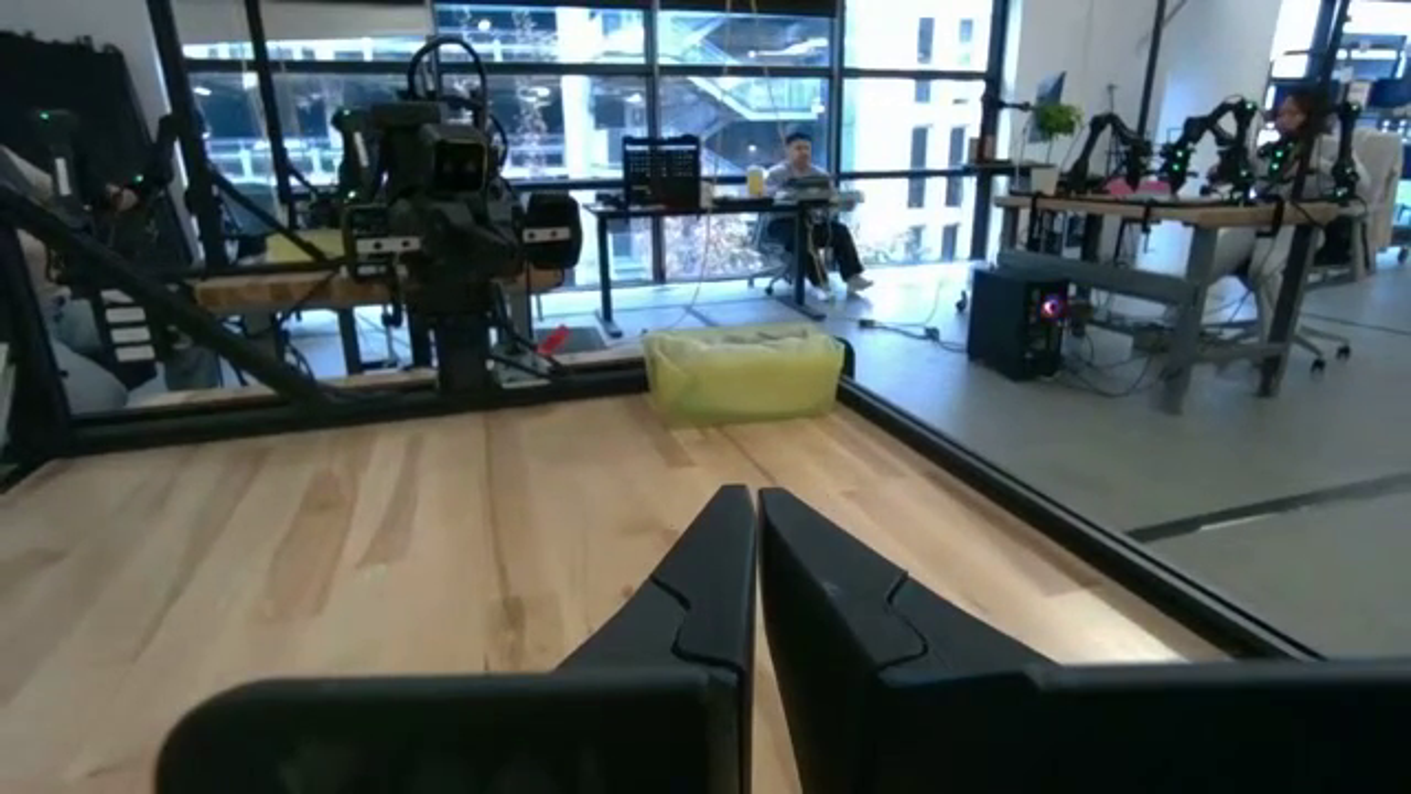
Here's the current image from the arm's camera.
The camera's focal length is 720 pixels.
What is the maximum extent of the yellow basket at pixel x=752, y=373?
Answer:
18.3 centimeters
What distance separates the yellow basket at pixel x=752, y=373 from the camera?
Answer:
67.3 centimeters
